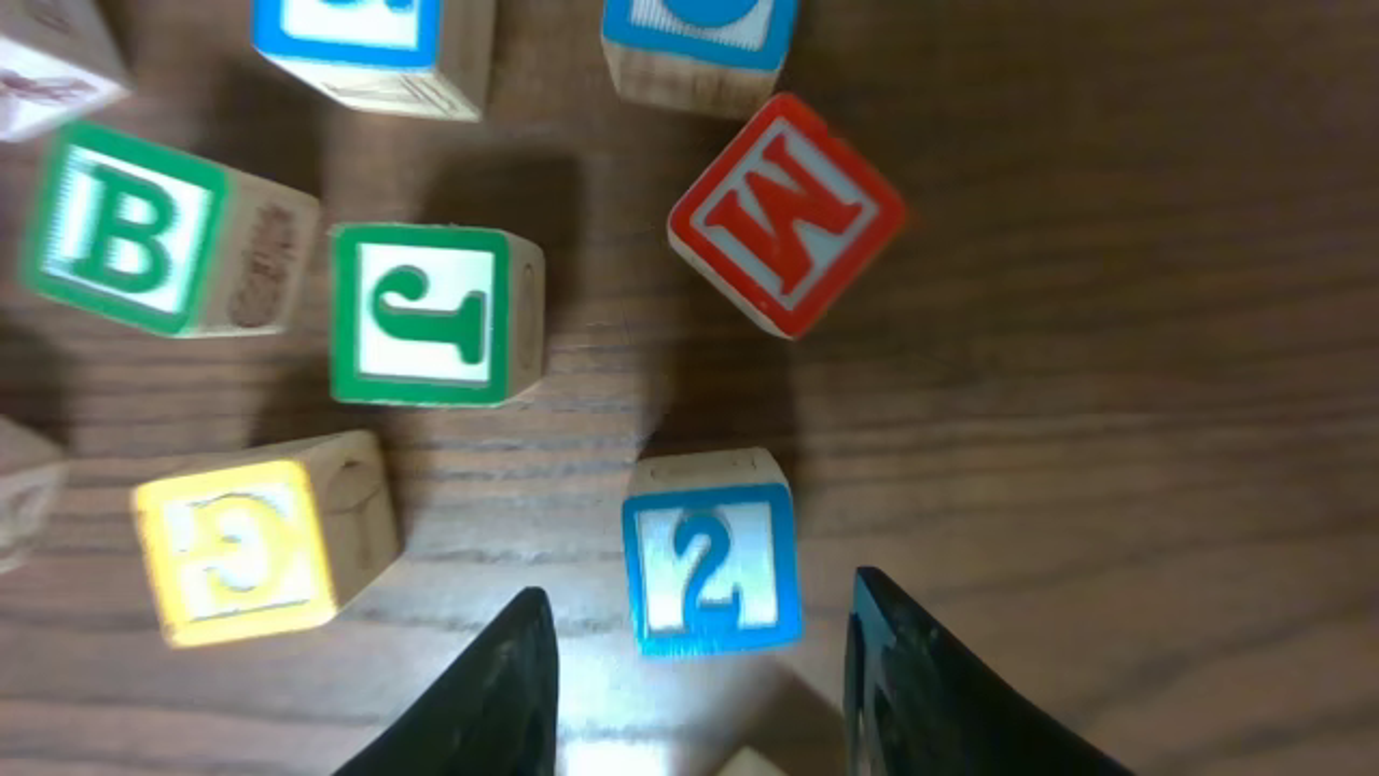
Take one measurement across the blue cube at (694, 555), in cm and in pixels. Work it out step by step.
True size ~ 2.9 cm
Endpoints: (628, 562), (793, 545)
Size in pixels = sqrt((793 - 628)**2 + (562 - 545)**2) = 166 px
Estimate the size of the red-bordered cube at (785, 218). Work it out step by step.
True size ~ 3.2 cm
Endpoints: (722, 289), (851, 147)
Size in pixels = sqrt((851 - 722)**2 + (289 - 147)**2) = 192 px
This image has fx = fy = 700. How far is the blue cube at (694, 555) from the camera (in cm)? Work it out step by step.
Depth = focal length * true size / size in pixels = 700 * 2.9 / 166 = 12.2 cm
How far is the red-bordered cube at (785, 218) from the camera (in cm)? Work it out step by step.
Depth = focal length * true size / size in pixels = 700 * 3.2 / 192 = 11.7 cm
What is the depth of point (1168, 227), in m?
0.15
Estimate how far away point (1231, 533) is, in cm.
15.4
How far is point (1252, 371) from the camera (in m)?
0.15
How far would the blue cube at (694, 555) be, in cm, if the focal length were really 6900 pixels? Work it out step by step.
Depth = focal length * true size / size in pixels = 6900 * 2.9 / 166 = 120.5 cm
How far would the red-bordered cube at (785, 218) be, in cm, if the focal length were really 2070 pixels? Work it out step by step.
Depth = focal length * true size / size in pixels = 2070 * 3.2 / 192 = 34.5 cm
